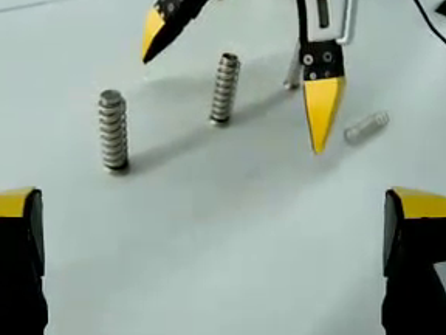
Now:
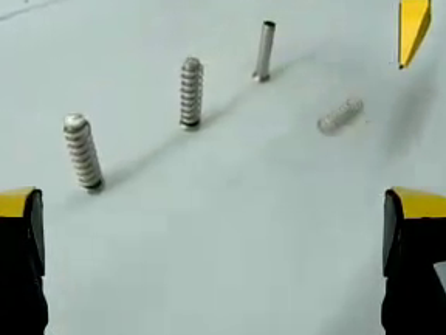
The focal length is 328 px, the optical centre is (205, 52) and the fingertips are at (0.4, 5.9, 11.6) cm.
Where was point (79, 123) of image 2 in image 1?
[115, 99]
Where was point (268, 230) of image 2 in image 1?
[288, 229]
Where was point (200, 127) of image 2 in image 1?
[229, 125]
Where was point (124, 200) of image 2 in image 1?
[147, 185]
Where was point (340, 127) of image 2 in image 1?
[365, 138]
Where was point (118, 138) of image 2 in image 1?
[148, 125]
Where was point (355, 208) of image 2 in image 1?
[368, 216]
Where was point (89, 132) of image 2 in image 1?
[123, 110]
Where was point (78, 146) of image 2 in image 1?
[110, 123]
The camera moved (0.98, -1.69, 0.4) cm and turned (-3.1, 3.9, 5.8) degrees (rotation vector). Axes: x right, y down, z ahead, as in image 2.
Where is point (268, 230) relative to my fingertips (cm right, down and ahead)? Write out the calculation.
In image 1: (288, 229)
Lens distortion: noticeable, but triangulation still works here
Corrected for the turn = (288, 229) rotated by (3.1, -3.9, -5.8) degrees = (279, 196)
Parallax in y = 196 - 230 = -34 px
Pixels from centre = 196 - 52 = 144 px
Depth = (focal length * move down - pixels from centre * move ahead) / parallax = (328 * (-1.69) - 144 * 0.4) / (-34) = (-554.32 - 57.6) / (-34) = -611.92 / (-34) = 18.0 cm
Right of the camera ~ 3.9 cm
Down from the camera ~ 11.1 cm
Offset = (right, down, depth) - fingertips = (3.9, 11.1, 18.0) - (0.4, 5.9, 11.6) = (3.5, 5.2, 6.4) cm
If I closed now, would that point be between the fingertips? no
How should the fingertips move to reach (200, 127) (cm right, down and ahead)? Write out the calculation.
In image 1: (229, 125)
Lens distortion: small
Corrected for the turn = (229, 125) rotated by (3.1, -3.9, -5.8) degrees = (213, 105)
Parallax in y = 105 - 127 = -22 px
Pixels from centre = 105 - 52 = 53 px
Depth = (focal length * move down - pixels from centre * move ahead) / parallax = (328 * (-1.69) - 53 * 0.4) / (-22) = (-554.32 - 21.2) / (-22) = -575.52 / (-22) = 26.2 cm
Right of the camera = (x - centre x) * depth / focal length = (200 - 205) * 26.2 / 328 = -0.4 cm
Down from the camera = (y - centre y) * depth / focal length = (127 - 52) * 26.2 / 328 = 6.0 cm
Offset = (right, down, depth) - fingertips = (-0.4, 6.0, 26.2) - (0.4, 5.9, 11.6) = (-0.8, 0.1, 14.6) cm
If I closed now, would that point be between the fingertips? no
